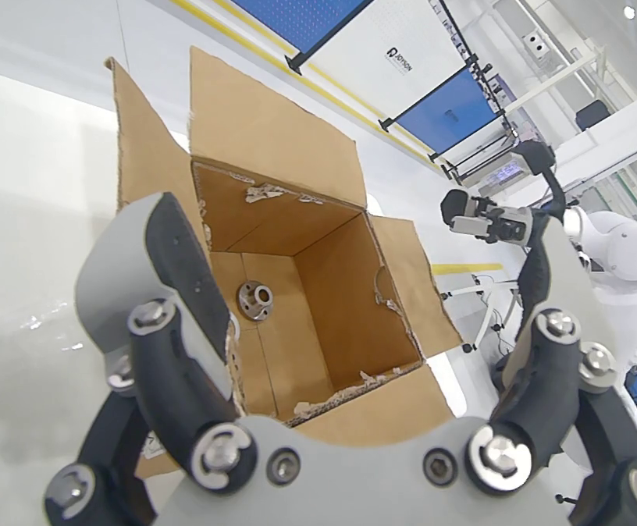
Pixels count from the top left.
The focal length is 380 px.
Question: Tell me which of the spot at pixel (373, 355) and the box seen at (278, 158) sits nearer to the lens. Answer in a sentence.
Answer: The spot at pixel (373, 355) and the box seen at (278, 158) differ in depth, and the closer of them is the box seen at (278, 158).

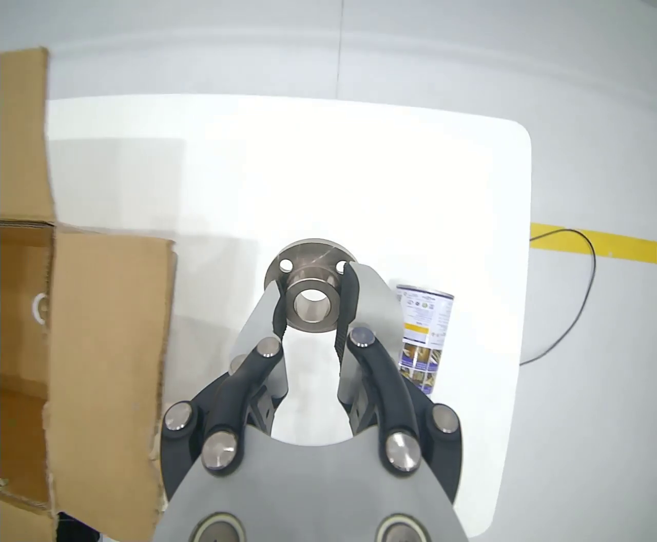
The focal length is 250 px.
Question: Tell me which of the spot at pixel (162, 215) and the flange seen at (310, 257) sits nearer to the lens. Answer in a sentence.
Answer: The spot at pixel (162, 215) and the flange seen at (310, 257) differ in depth, and the closer of them is the flange seen at (310, 257).

